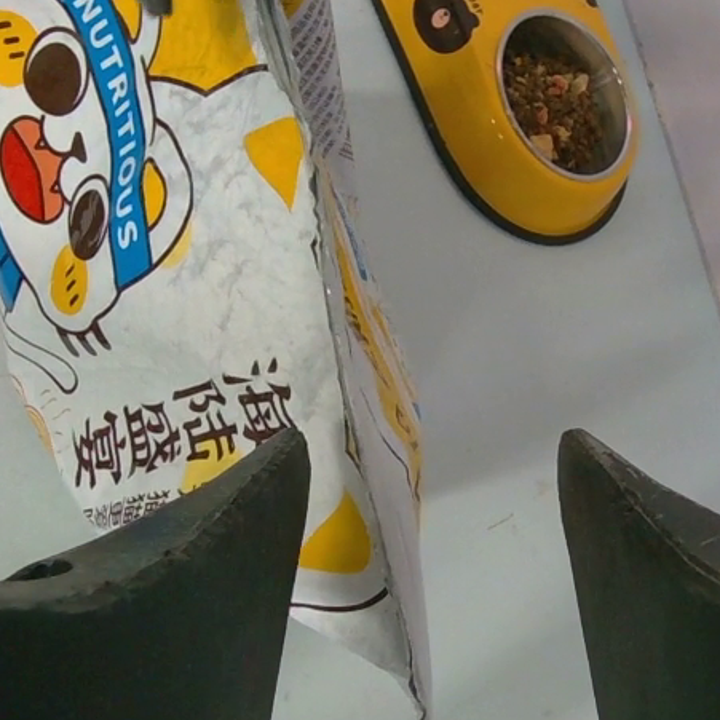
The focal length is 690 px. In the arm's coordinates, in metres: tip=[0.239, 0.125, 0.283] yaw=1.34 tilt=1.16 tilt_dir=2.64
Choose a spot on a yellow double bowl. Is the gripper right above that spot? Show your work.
Yellow double bowl: at (454, 21)
Going straight down, the gripper lands at: (375, 452)
Gap right in the picture ≈ 0.159 m
Gap up in the picture ≈ 0.324 m
Picture right, in the arm's axes = (cos(yaw), sin(yaw)) = (cos(1.34), sin(1.34)) = (0.229, 0.973)
Picture up, in the arm's axes = (-sin(yaw), cos(yaw)) = (-0.973, 0.229)
Move = gap right · picture right + gap up · picture up = 0.159 · (0.229, 0.973) + 0.324 · (-0.973, 0.229) = (-0.279, 0.229) m
Goal = tip + move = (0.239, 0.125) + (-0.279, 0.229) = (-0.040, 0.354) m
Distance to move = √((-0.279)² + 0.229²) = 0.361 m
Lined up (within 0.02 m)? 0.361 ≥ 0.02, so no
